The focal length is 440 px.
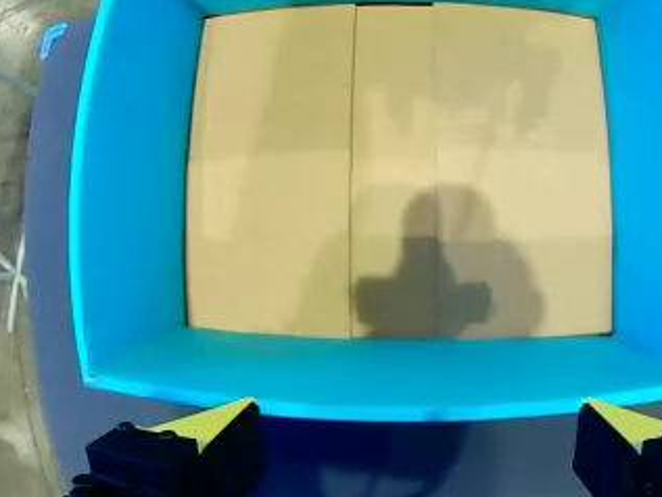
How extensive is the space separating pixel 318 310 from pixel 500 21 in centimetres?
28.2

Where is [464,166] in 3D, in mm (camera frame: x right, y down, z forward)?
(102, -64, 325)

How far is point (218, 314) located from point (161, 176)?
122 mm

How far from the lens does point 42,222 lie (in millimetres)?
415

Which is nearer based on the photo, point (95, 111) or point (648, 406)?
point (95, 111)

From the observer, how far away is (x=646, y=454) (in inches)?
2.31

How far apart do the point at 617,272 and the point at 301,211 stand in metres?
0.26

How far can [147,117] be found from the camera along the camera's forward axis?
0.31 m

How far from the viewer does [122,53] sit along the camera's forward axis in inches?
10.36

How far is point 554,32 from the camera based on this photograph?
0.30 m

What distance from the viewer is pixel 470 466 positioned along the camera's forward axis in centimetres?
33.0

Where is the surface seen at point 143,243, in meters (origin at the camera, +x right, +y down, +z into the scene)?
(-0.142, -0.003, 0.312)

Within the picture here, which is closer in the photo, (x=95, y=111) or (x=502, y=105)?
(x=95, y=111)

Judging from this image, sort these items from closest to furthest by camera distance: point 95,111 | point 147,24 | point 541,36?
1. point 95,111
2. point 147,24
3. point 541,36

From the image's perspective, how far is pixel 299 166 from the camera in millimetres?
349

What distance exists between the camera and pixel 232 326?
0.36 m

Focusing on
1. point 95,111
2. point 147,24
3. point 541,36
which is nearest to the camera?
point 95,111

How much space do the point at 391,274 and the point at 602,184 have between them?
0.19 meters

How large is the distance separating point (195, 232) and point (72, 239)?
13.6 centimetres

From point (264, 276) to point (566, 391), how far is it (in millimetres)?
243

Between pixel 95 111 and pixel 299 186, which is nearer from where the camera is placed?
pixel 95 111

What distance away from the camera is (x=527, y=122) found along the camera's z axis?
31.4 cm

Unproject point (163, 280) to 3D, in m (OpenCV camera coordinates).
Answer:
(-0.136, 0.026, 0.340)
